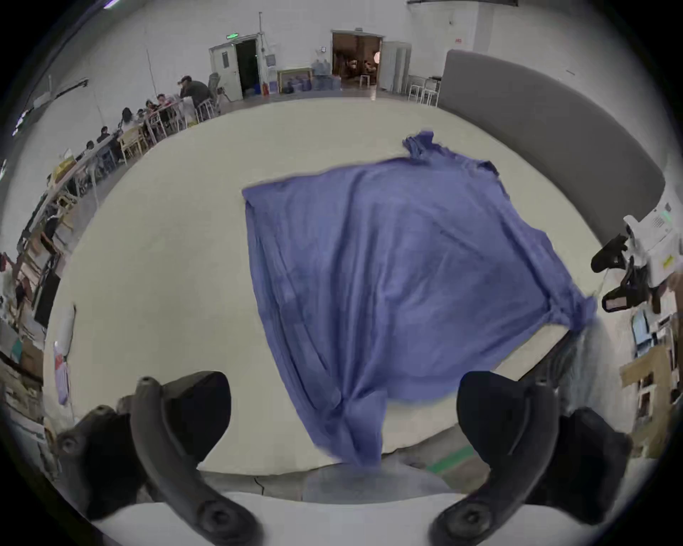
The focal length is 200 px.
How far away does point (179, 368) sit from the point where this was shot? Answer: From the viewpoint of this photo, point (179, 368) is 22.2cm away.
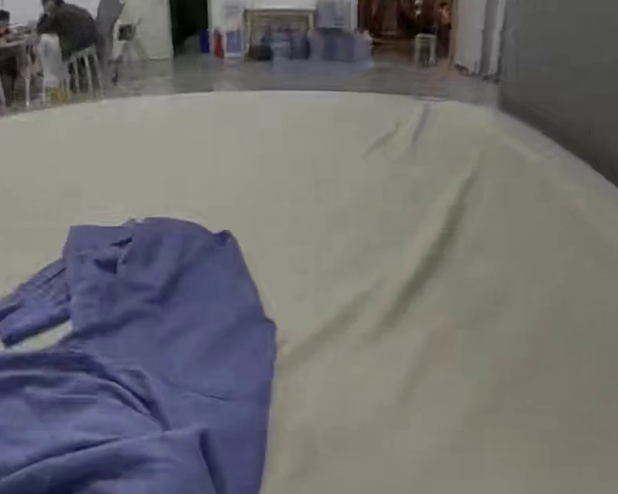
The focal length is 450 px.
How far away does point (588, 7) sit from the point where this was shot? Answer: From the viewpoint of this photo, point (588, 7) is 79.9cm away.
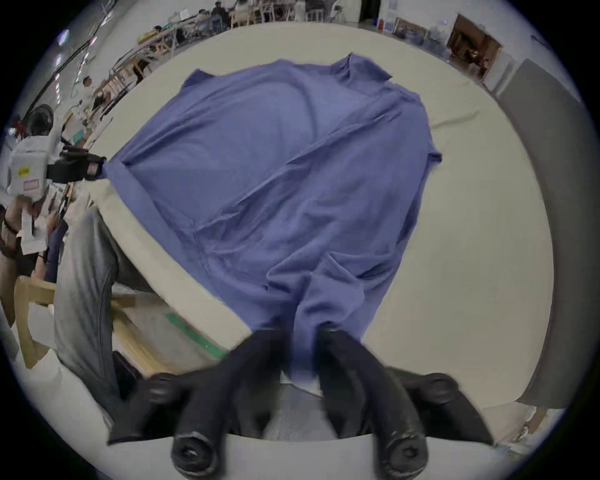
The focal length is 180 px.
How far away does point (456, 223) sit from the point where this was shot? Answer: From the viewpoint of this photo, point (456, 223) is 22.9cm away.
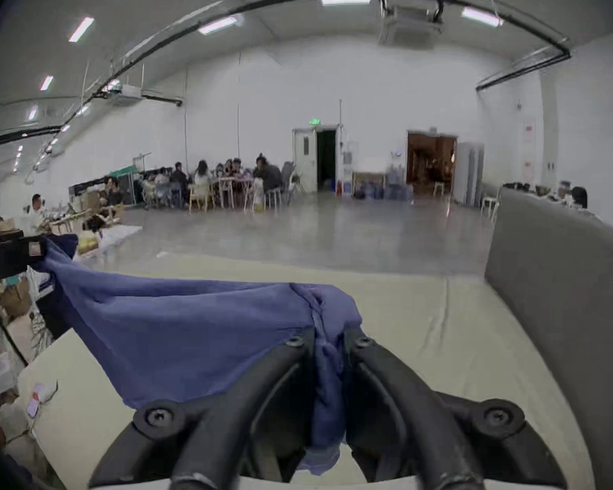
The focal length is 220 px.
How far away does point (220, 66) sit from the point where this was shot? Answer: From the viewpoint of this photo, point (220, 66) is 572.0cm away.
